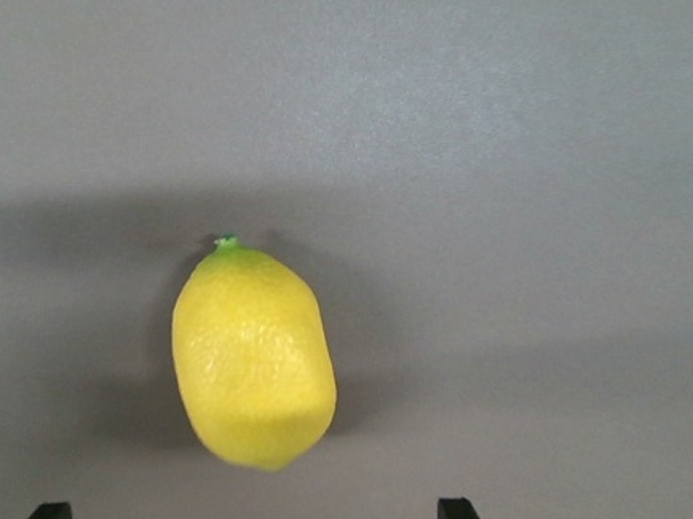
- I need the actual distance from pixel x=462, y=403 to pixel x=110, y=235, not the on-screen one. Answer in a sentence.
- That's roughly 17 cm.
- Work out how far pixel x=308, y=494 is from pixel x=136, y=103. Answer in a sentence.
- It comes to 19 cm.
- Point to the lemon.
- x=254, y=358
